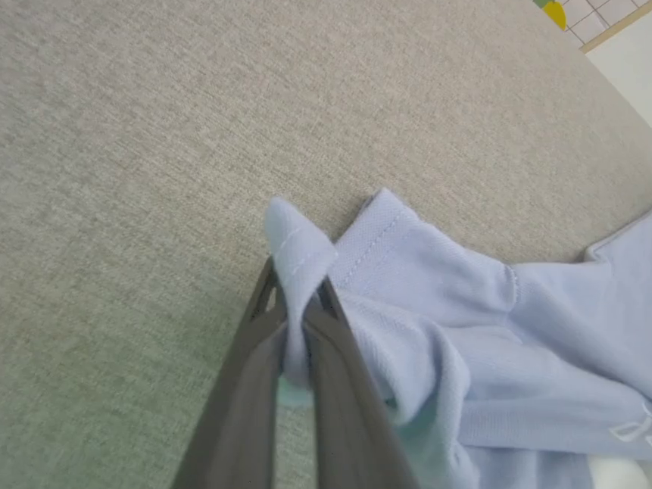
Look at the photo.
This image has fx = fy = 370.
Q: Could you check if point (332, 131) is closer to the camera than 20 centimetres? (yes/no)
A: Yes
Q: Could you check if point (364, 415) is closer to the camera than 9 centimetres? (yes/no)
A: Yes
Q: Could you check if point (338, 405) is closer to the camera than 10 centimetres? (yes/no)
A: Yes
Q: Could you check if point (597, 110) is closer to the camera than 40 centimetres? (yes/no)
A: Yes
